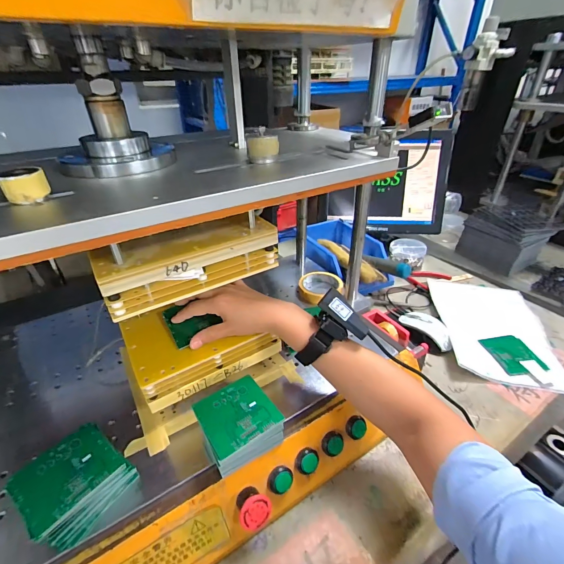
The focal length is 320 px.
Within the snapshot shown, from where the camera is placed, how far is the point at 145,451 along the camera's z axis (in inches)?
15.63

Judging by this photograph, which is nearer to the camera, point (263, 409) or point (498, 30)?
point (263, 409)

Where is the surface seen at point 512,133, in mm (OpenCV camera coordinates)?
(712, -459, 983)

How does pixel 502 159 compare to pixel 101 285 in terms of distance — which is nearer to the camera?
pixel 101 285

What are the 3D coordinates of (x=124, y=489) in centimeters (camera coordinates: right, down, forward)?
(-17.9, 23.5, 35.8)

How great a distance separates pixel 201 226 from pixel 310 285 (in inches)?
13.77

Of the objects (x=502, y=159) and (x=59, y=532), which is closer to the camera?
(x=59, y=532)

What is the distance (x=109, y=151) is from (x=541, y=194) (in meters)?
1.36

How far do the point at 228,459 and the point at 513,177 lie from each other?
143.4 cm

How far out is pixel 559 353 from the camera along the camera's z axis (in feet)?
2.00

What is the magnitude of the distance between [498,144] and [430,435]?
42.51 inches

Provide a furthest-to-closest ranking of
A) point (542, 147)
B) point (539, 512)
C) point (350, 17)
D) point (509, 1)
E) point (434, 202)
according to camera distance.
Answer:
point (542, 147)
point (509, 1)
point (434, 202)
point (350, 17)
point (539, 512)

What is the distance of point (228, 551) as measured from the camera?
36.5 cm

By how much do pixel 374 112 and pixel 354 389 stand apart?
0.39m

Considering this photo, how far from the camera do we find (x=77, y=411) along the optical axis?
44.3cm

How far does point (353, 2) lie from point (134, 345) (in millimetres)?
451

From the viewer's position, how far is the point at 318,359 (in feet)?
1.31

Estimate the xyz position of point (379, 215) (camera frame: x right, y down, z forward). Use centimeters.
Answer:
(28.6, -19.4, 92.8)

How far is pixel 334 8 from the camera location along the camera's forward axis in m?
0.29

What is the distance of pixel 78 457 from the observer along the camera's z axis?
348mm

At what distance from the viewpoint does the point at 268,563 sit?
0.36m

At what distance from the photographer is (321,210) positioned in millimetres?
930

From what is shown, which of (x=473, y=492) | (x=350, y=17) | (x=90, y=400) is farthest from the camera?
(x=90, y=400)
